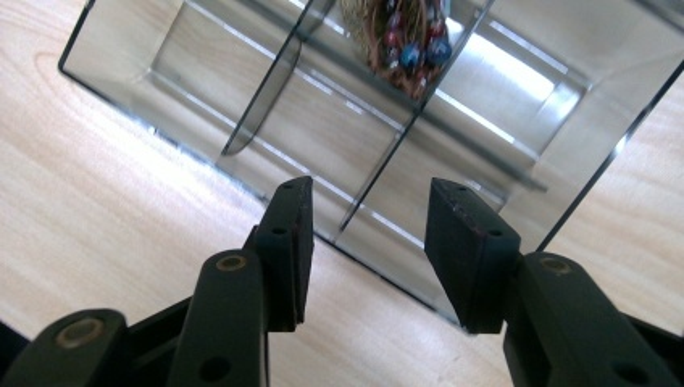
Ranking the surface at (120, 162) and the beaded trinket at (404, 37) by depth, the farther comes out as the surface at (120, 162).
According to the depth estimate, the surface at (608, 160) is 0.116 m from the camera.
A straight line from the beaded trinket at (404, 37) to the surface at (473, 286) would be 0.106 m long.
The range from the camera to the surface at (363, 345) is 0.181 m.
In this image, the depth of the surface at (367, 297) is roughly 0.178 m.
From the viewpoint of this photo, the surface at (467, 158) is 0.164 m away.
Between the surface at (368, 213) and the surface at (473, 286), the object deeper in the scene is the surface at (368, 213).
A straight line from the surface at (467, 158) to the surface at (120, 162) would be 0.171 m long.
